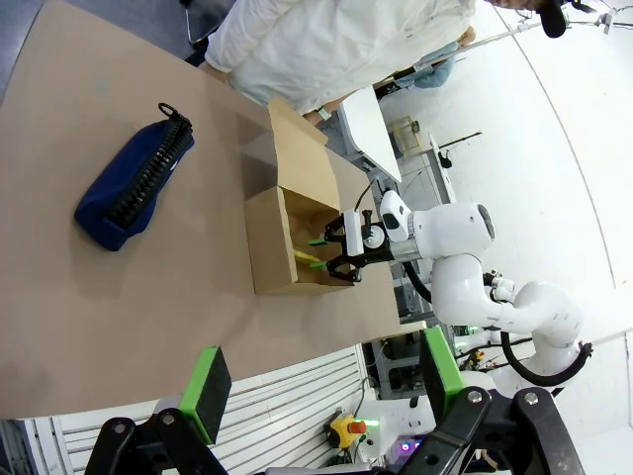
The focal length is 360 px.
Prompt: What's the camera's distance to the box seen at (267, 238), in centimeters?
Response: 63.3

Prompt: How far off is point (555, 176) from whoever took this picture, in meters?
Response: 3.583

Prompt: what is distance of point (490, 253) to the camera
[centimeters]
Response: 399.9

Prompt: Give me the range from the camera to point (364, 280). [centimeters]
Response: 105.8

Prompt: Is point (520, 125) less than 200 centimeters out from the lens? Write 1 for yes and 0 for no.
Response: 0

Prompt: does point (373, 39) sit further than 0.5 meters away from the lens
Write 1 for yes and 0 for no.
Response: 1

